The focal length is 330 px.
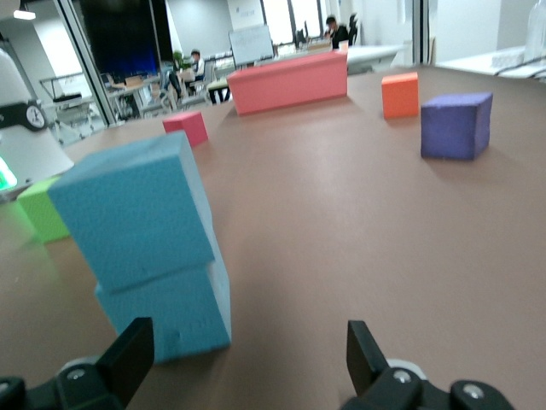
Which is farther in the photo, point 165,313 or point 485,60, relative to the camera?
point 485,60

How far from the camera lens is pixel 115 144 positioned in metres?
0.876

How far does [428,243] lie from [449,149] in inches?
6.90

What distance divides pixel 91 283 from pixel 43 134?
49.7 cm

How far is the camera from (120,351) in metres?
0.120

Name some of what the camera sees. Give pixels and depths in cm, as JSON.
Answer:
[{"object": "lime-green foam cube", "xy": [40, 209], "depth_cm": 37.1}]

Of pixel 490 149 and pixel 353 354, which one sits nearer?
pixel 353 354

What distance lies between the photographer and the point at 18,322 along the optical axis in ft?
0.845

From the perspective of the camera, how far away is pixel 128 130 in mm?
1077

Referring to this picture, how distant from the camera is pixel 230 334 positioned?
0.671ft

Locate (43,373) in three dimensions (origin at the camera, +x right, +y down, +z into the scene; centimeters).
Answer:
(-14.6, 10.5, 20.5)

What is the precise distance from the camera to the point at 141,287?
17.5 centimetres

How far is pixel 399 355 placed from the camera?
6.70 inches

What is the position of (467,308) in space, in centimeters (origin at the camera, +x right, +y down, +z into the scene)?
(11.0, 5.9, 18.8)

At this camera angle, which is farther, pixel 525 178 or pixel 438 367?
pixel 525 178

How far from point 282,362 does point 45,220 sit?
0.341 m

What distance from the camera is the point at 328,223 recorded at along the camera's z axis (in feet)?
0.994

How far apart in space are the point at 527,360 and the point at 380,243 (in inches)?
4.73
